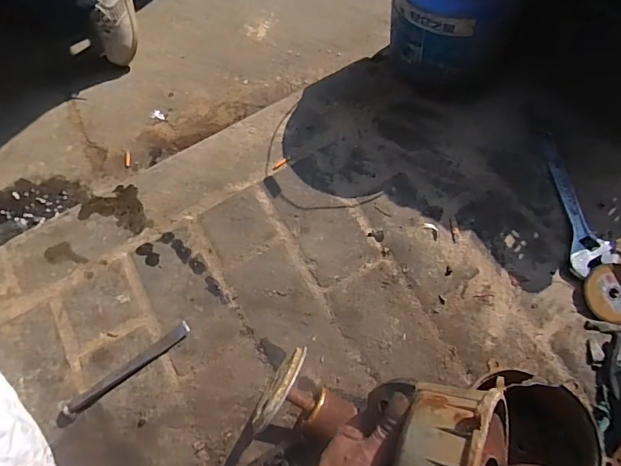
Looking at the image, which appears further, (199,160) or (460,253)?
(199,160)

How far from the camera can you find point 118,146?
1073mm

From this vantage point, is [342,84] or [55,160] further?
[55,160]

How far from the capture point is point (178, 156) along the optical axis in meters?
0.832

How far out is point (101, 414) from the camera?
0.647 metres

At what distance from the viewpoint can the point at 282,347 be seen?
2.164 ft

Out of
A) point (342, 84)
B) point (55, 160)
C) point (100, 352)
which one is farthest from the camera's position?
point (55, 160)

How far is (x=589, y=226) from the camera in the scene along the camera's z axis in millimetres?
715

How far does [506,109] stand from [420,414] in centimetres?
74.0

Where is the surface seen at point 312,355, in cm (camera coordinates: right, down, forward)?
(0.4, 18.6, 65.1)

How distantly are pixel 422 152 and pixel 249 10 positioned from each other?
0.789 meters

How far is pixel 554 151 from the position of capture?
2.532 feet

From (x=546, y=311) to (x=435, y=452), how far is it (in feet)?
1.491

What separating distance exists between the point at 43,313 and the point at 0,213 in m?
0.432

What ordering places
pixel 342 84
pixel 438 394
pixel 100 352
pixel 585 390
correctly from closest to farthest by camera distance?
pixel 438 394, pixel 585 390, pixel 100 352, pixel 342 84

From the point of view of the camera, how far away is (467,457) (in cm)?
27.2

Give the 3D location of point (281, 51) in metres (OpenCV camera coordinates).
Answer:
(-0.079, -0.499, 1.184)

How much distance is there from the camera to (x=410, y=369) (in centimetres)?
63.2

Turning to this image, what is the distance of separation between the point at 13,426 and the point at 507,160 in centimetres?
88.9

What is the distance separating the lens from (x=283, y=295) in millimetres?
692

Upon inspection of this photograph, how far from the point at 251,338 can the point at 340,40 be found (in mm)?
879

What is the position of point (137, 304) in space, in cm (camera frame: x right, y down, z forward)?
(-27.9, 11.6, 70.8)

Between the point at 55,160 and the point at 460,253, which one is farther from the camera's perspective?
the point at 55,160
